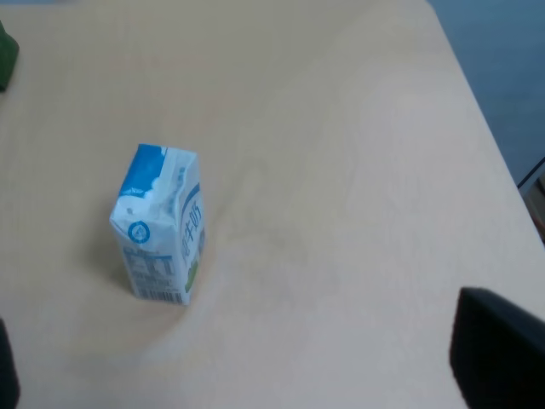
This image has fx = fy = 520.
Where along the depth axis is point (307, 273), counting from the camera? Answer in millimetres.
~401 mm.
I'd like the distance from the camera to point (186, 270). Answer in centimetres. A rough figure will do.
~36 cm.
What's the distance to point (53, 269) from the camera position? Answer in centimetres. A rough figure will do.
~39 cm.
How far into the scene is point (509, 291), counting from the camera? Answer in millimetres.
~402 mm.
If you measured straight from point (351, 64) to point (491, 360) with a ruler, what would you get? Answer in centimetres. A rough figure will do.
~47 cm.
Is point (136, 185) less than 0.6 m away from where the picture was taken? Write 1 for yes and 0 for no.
1
